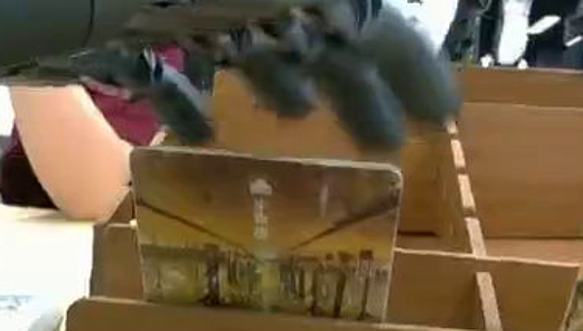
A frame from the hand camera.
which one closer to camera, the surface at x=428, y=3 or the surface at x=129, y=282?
the surface at x=129, y=282

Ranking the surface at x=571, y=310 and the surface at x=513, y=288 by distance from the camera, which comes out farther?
the surface at x=513, y=288

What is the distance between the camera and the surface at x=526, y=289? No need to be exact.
6 in

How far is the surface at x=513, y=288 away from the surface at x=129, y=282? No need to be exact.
4 in

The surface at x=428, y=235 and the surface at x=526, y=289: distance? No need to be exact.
4 in

